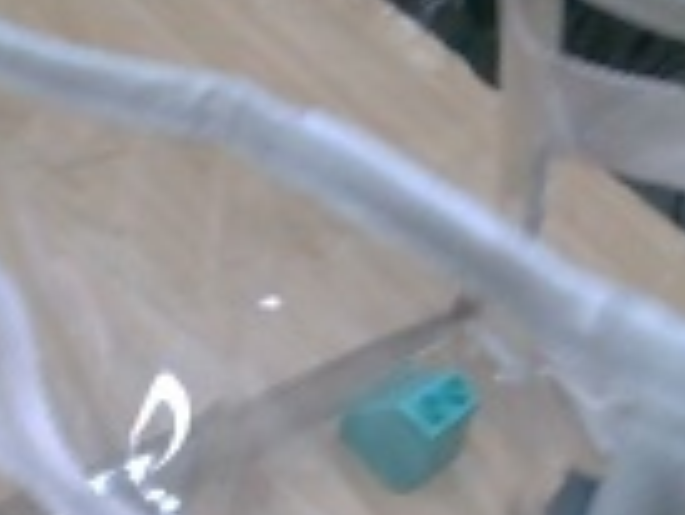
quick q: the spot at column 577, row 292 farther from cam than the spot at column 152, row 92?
No
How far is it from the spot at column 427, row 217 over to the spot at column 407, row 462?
0.223 meters
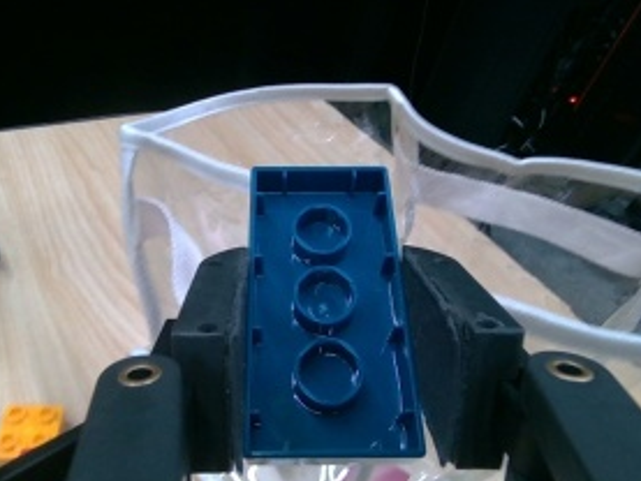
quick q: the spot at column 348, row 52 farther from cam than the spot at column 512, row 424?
Yes
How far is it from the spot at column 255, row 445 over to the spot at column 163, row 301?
0.209 meters
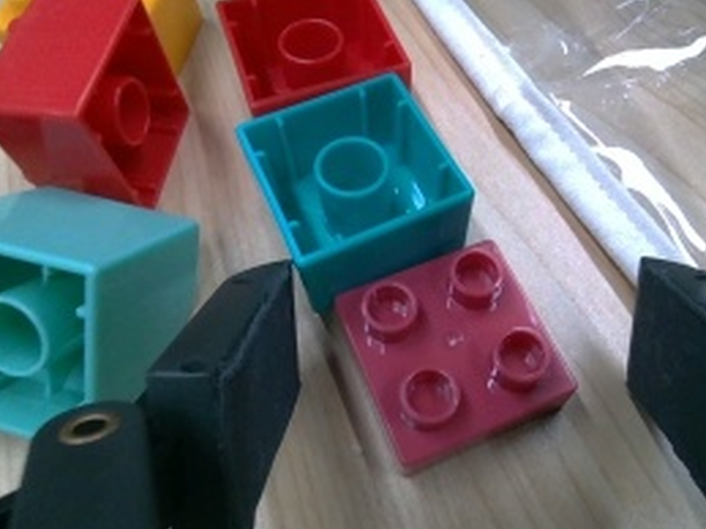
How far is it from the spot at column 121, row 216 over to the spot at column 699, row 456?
0.098 meters
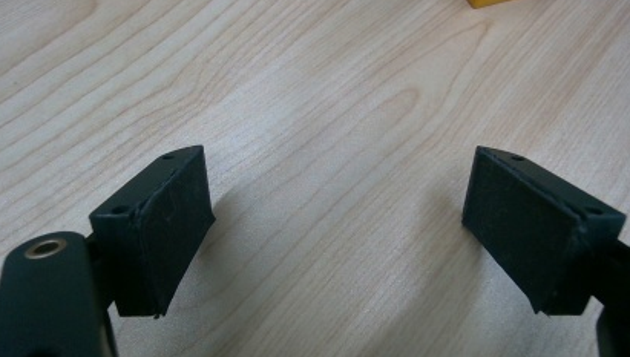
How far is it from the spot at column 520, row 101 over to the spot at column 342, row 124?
0.066 meters
